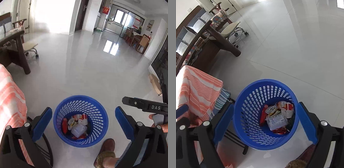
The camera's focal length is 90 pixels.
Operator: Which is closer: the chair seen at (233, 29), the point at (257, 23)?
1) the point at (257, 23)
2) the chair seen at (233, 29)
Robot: 2
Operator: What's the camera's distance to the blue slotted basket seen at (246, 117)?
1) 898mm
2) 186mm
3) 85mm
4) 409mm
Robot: 4
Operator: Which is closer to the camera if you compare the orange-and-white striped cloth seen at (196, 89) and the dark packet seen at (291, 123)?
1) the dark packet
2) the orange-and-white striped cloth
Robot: 2
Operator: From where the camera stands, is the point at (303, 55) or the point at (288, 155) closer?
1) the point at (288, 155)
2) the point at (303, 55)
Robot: 1
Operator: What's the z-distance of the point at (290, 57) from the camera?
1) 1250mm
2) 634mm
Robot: 2
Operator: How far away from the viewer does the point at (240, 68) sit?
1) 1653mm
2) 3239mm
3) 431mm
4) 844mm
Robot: 4
